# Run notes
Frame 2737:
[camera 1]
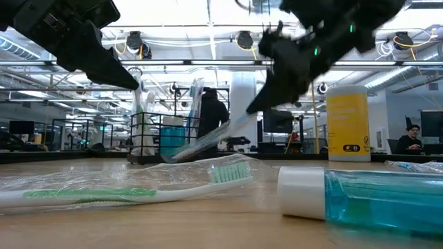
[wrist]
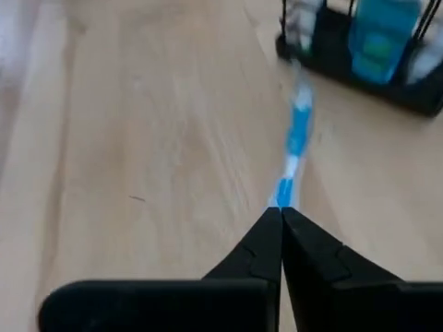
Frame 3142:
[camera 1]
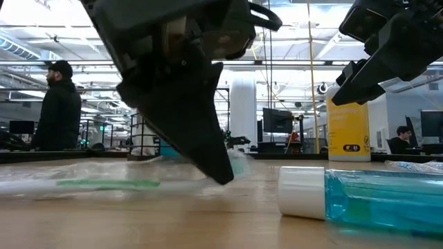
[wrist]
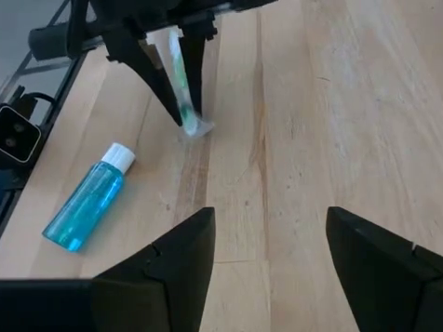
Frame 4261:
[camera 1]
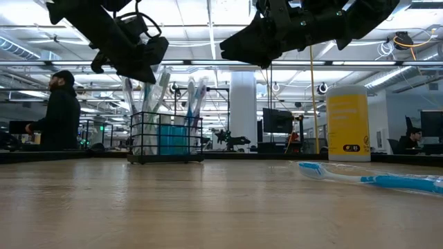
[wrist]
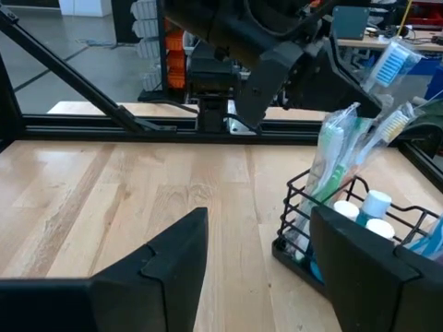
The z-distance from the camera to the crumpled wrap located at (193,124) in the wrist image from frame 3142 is 0.265 m.
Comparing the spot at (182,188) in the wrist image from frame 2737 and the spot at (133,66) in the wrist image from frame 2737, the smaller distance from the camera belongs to the spot at (182,188) in the wrist image from frame 2737.
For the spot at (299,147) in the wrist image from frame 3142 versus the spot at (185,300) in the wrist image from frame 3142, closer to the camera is the spot at (185,300) in the wrist image from frame 3142.
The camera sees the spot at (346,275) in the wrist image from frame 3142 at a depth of 0.087 m.
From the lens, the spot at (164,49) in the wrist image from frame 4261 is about 2.468 m away.
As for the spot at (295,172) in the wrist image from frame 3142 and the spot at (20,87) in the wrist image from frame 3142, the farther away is the spot at (20,87) in the wrist image from frame 3142.
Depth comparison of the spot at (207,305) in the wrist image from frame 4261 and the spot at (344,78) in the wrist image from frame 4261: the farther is the spot at (207,305) in the wrist image from frame 4261.
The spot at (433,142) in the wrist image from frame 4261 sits 0.567 m from the camera.
